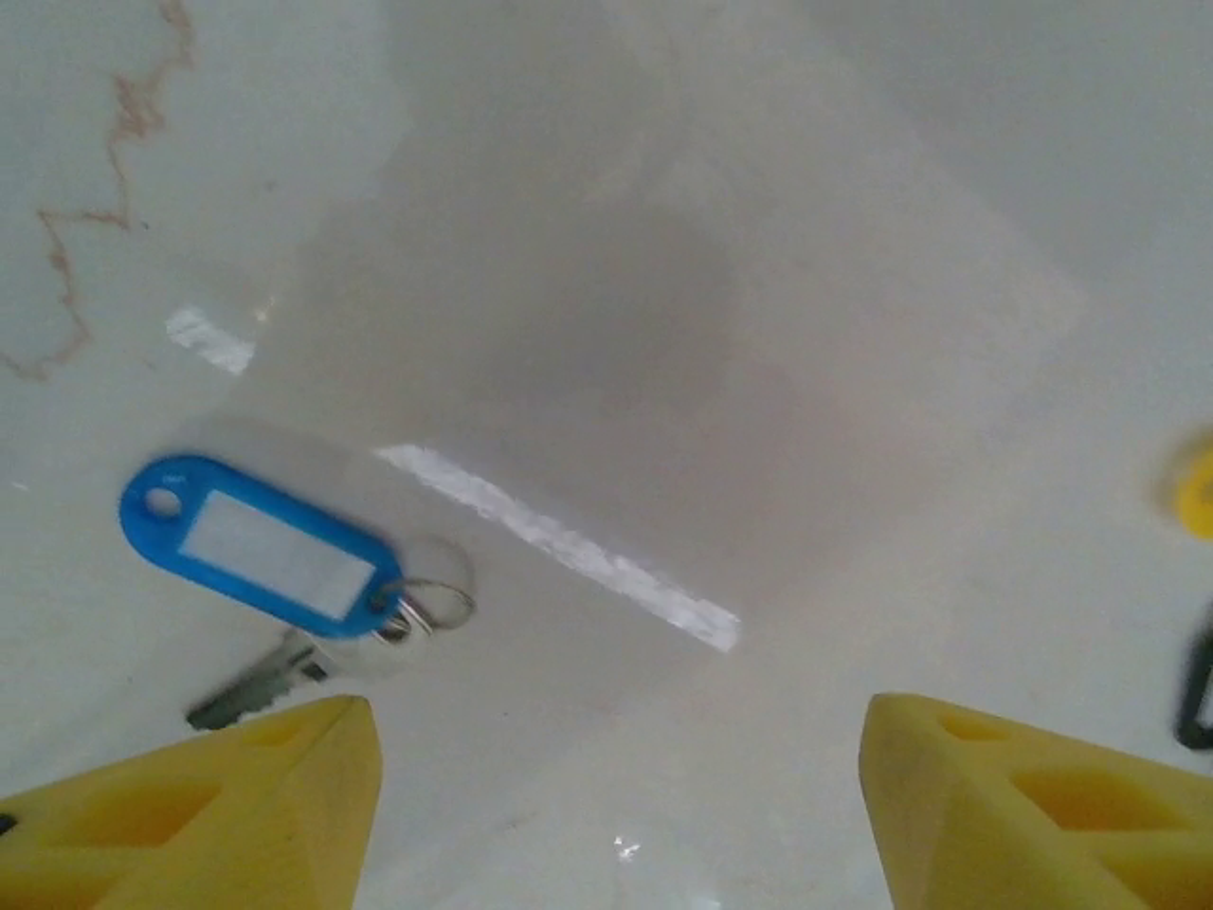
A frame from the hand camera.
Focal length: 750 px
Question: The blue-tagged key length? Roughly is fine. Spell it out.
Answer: Forty-eight millimetres

